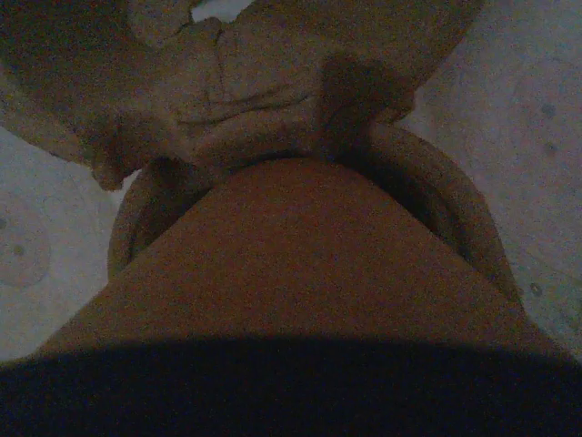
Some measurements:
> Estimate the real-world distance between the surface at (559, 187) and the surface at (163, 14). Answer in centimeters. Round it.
roughly 13 centimeters
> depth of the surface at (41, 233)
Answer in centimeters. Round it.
That's 13 centimeters.
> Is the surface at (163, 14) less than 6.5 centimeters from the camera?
No.
